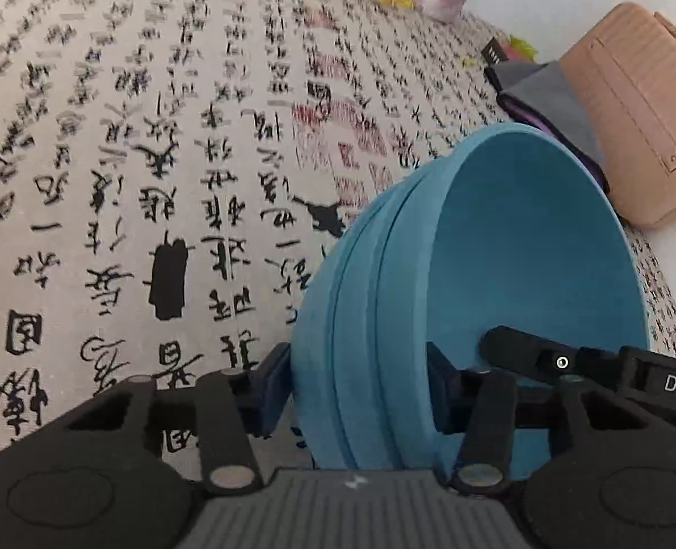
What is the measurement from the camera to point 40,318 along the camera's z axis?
0.150 meters

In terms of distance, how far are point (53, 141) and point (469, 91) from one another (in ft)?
1.464

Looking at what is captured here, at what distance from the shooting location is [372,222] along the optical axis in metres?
0.119

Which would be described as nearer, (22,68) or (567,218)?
(567,218)

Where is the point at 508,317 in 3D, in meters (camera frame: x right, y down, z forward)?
(0.085, 0.023, 0.201)

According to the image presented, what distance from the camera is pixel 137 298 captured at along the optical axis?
178mm

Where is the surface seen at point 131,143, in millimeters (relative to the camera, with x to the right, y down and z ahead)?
(-118, -72, 213)

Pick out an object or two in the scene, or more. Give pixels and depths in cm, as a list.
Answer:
- tan case [661,115]: 41.2 cm
- tabletop [133,127]: 21.9 cm

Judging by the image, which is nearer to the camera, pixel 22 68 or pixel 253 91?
pixel 22 68

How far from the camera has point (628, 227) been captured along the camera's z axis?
53.3 centimetres

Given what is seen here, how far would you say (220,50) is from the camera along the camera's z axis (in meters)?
0.288

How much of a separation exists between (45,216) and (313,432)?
0.532 ft

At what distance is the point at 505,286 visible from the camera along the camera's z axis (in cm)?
19.8

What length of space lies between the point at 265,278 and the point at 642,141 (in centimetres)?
53.0

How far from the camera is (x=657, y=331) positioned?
0.426 m

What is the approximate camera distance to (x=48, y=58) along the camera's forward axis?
0.682 ft

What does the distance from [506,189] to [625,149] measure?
1.492ft
